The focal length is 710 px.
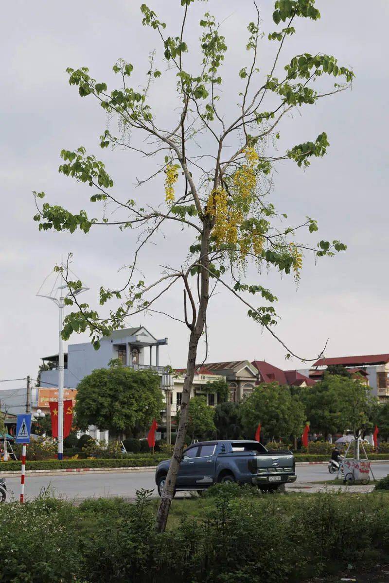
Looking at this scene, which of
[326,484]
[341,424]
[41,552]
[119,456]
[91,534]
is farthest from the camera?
[341,424]

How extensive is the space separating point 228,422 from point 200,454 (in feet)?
183

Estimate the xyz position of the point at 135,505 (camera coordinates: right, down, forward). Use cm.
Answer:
(-67, 245, 820)

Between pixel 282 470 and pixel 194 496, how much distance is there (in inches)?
110

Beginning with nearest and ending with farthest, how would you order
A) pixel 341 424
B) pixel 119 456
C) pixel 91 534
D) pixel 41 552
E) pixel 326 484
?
pixel 41 552
pixel 91 534
pixel 326 484
pixel 119 456
pixel 341 424

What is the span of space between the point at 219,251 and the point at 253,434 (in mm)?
55789

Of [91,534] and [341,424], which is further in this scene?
[341,424]

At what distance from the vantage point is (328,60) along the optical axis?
8.74m

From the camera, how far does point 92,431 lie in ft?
240

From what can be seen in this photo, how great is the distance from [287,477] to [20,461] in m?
22.2

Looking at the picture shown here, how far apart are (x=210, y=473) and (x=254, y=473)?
4.24ft

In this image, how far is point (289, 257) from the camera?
8688 mm

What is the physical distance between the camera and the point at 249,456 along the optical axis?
760 inches

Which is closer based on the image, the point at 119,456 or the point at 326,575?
the point at 326,575

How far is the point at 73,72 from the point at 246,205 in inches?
113

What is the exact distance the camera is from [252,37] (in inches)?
383

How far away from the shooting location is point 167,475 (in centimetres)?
874

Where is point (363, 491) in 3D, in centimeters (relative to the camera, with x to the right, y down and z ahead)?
(508, 600, 2142)

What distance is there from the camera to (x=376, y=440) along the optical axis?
6481 centimetres

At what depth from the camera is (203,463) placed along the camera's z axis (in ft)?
65.4

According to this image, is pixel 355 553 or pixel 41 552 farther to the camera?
pixel 355 553

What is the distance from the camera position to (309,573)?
830 cm

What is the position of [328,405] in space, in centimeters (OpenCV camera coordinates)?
(1329, 1127, 7062)
